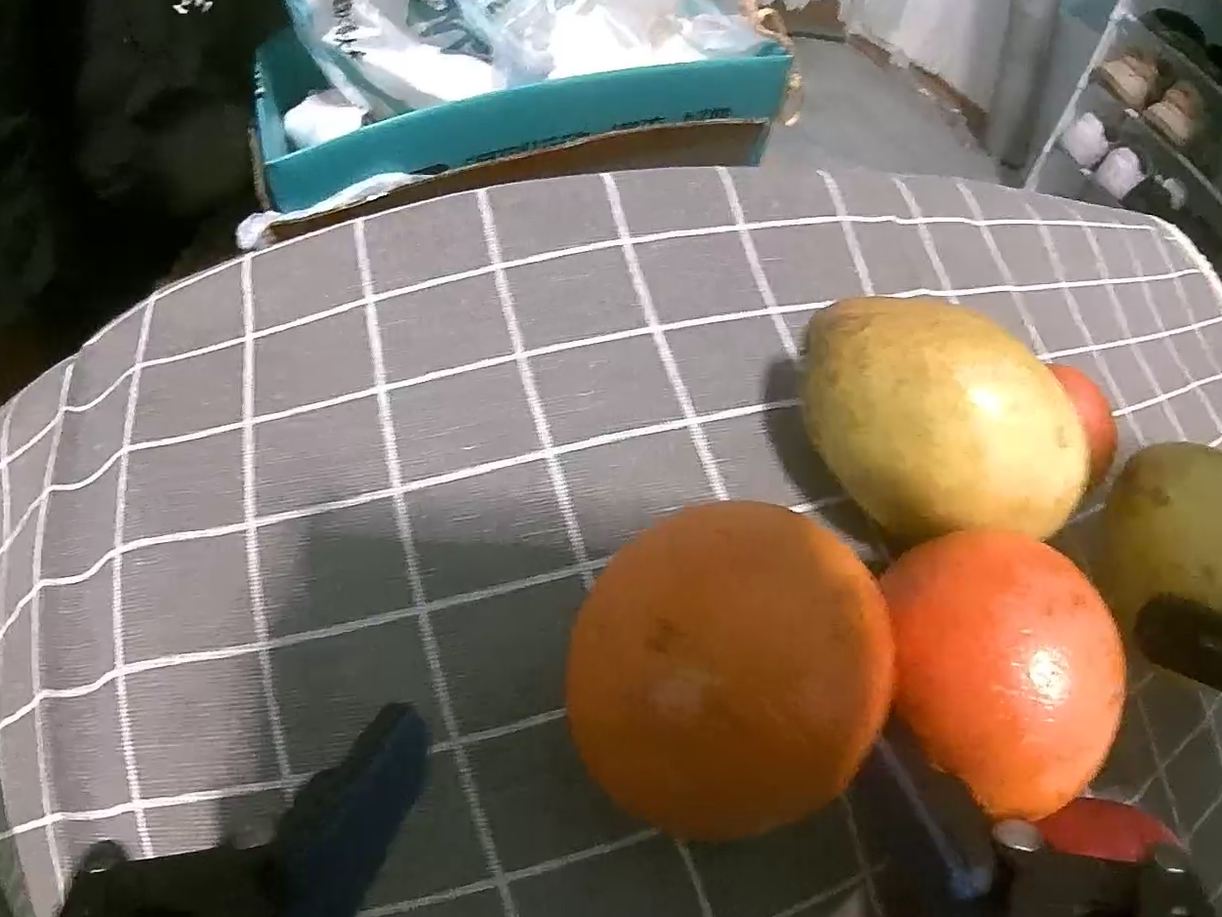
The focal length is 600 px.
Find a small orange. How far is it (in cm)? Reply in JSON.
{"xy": [731, 643], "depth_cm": 8.2}
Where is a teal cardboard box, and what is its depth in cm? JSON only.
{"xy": [432, 140], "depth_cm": 25.9}
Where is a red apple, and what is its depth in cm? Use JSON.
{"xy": [1083, 391], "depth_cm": 13.8}
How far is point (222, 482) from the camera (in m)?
0.13
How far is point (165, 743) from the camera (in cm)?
10.1
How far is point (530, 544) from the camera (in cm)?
14.5
